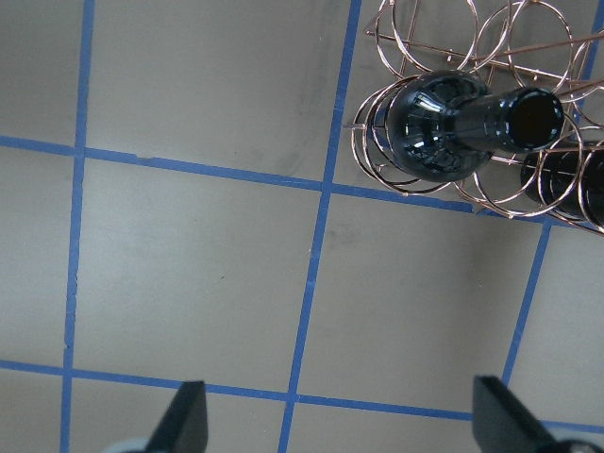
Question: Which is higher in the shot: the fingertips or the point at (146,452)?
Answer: the fingertips

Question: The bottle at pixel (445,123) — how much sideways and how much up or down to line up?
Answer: right: 7.1 cm, up: 10.7 cm

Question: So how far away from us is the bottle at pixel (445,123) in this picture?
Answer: approx. 25.8 cm

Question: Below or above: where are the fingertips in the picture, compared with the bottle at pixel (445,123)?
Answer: below

